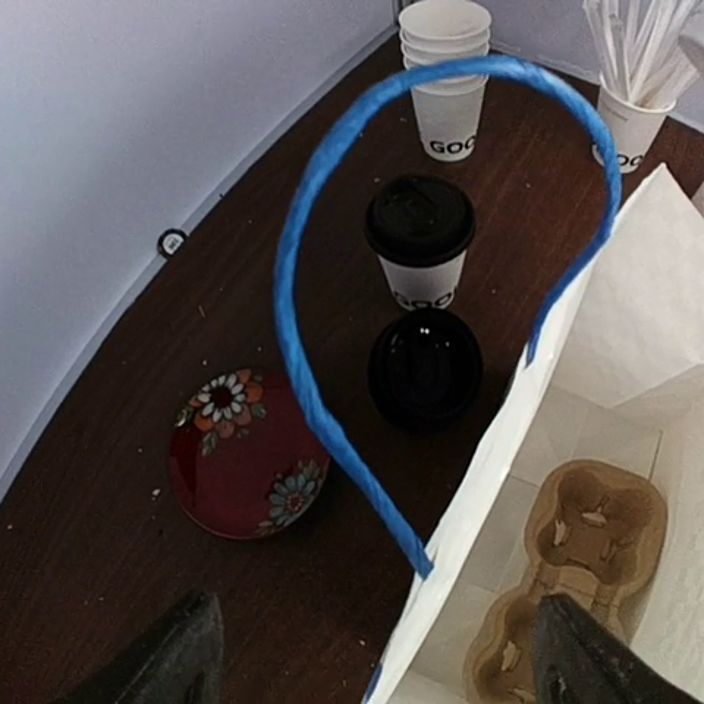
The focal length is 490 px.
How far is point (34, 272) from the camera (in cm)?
42.3
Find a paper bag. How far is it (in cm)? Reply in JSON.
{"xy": [663, 377], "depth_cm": 24.6}
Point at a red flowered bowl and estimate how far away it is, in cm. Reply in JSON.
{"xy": [250, 465], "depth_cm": 42.8}
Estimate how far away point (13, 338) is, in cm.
43.3
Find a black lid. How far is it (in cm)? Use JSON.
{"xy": [420, 219], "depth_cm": 36.5}
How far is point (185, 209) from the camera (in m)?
0.569
